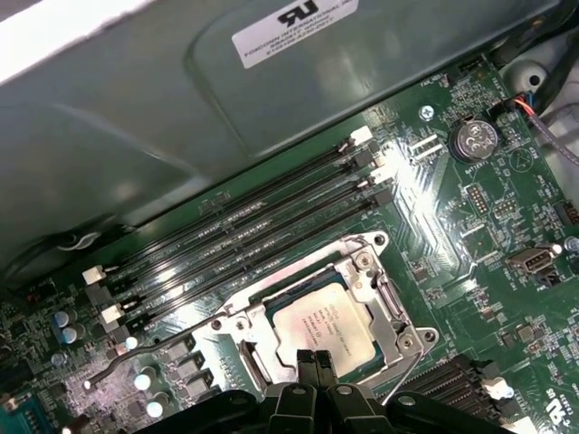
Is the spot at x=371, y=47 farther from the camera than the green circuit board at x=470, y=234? No
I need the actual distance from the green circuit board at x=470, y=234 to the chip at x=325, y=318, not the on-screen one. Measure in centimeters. 8.6 cm
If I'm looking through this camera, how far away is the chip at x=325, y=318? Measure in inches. 6.9 in
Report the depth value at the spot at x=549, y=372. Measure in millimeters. 182 mm
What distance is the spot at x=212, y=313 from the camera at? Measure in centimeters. 18.4 cm
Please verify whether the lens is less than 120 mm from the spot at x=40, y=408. No
